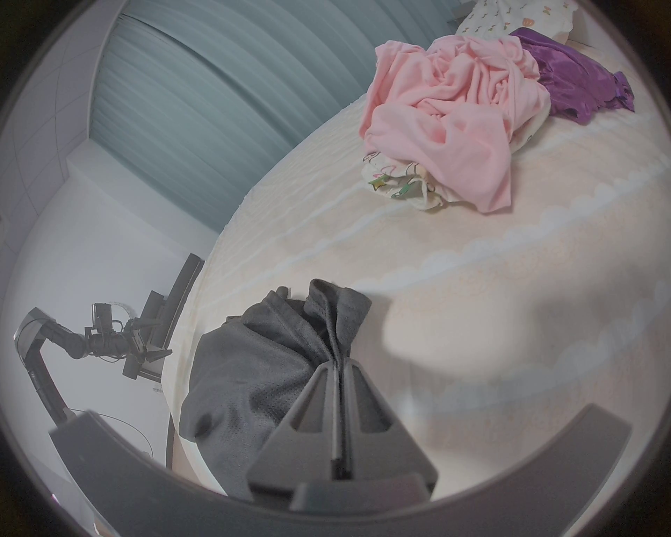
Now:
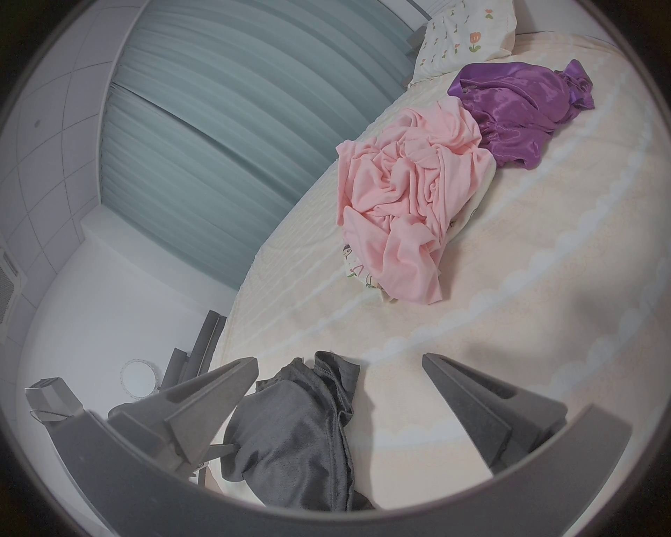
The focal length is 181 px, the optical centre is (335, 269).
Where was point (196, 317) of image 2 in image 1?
[178, 261]
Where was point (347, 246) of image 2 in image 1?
[372, 152]
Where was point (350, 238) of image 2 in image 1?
[378, 140]
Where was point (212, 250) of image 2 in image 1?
[200, 189]
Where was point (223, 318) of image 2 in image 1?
[204, 261]
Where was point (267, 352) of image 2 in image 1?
[245, 285]
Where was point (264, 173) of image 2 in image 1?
[268, 109]
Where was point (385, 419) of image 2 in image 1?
[423, 369]
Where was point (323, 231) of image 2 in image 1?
[331, 158]
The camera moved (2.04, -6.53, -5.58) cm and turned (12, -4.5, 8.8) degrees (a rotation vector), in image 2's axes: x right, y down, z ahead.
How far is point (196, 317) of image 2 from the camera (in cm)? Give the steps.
Match in image 1: (178, 261)
Lens distortion: too large to triangulate
Depth ≈ 201.1 cm
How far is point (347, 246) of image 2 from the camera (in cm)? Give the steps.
Match in image 1: (372, 152)
Lens distortion: too large to triangulate
Depth ≈ 26.0 cm
